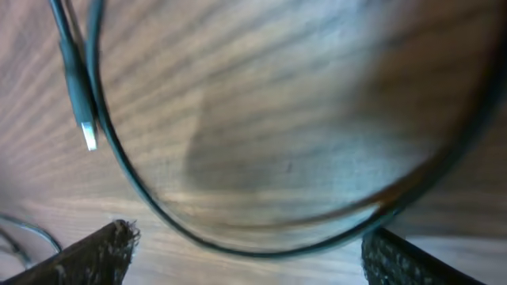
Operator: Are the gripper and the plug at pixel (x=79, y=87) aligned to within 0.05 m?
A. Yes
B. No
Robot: B. No
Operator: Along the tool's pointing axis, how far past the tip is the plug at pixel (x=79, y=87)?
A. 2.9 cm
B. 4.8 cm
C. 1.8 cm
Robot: B. 4.8 cm
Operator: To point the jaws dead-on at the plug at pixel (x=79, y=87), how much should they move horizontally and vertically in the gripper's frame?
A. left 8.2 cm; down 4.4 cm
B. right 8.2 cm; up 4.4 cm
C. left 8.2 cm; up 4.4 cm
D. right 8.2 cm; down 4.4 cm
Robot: C. left 8.2 cm; up 4.4 cm
